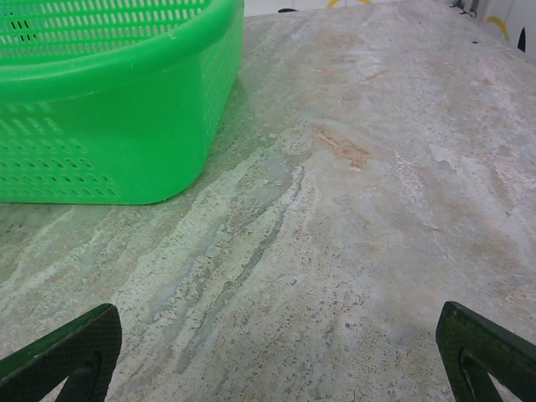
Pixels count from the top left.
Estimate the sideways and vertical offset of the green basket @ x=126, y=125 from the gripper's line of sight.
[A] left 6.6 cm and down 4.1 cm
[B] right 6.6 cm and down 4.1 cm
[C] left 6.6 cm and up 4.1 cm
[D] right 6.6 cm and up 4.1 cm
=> C
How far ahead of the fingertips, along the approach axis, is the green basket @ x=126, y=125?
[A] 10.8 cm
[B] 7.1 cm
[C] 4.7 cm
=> B
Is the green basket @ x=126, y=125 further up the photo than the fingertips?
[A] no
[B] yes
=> B
